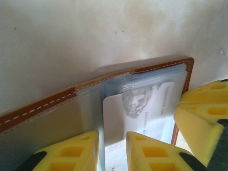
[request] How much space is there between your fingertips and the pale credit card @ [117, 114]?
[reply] 0.7 inches
